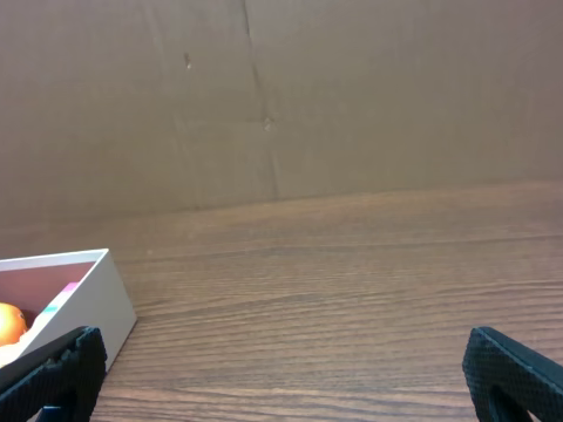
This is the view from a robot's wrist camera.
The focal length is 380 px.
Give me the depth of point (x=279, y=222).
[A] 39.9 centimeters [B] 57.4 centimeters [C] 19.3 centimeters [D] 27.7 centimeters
[B] 57.4 centimeters
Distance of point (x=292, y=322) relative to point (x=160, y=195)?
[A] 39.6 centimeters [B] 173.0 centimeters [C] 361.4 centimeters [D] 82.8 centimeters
[A] 39.6 centimeters
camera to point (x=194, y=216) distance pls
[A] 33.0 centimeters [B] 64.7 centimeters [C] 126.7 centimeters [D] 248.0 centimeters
[B] 64.7 centimeters
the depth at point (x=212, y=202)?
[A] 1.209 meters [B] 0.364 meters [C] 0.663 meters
[C] 0.663 meters
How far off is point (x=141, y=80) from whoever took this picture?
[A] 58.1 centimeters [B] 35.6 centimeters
[A] 58.1 centimeters
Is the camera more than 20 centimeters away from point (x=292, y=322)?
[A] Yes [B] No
[A] Yes
